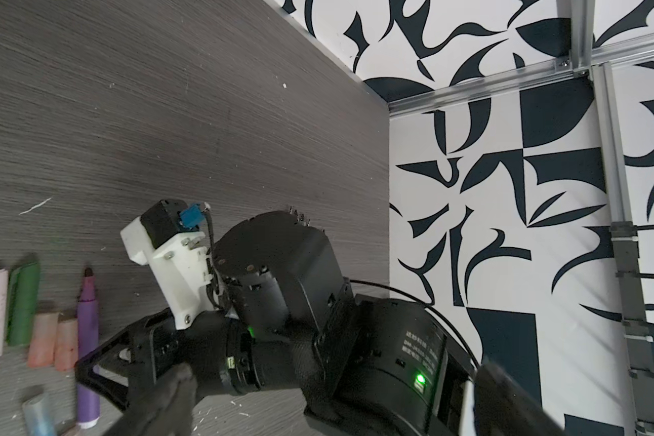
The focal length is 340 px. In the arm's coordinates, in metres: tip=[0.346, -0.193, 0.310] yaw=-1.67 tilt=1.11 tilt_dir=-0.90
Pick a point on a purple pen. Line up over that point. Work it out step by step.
Purple pen: pixel (86, 417)
Spot straight below the gripper: (7, 316)
Gap right in the picture: about 0.066 m
Gap up in the picture: about -0.085 m
Picture right, in the arm's axes = (cos(yaw), sin(yaw)) = (cos(-1.67), sin(-1.67)) = (-0.099, -0.995)
Picture up, in the arm's axes = (-sin(yaw), cos(yaw)) = (0.995, -0.099)
Move = gap right * picture right + gap up * picture up = 0.066 * (-0.099, -0.995) + (-0.085) * (0.995, -0.099) = (-0.091, -0.057) m
New position = tip + move = (0.346, -0.193) + (-0.091, -0.057) = (0.255, -0.250) m
Distance to move = sqrt((-0.091)^2 + (-0.057)^2) = 0.107 m
Lined up to begin with (within 0.02 m)? 0.107 >= 0.02, so no
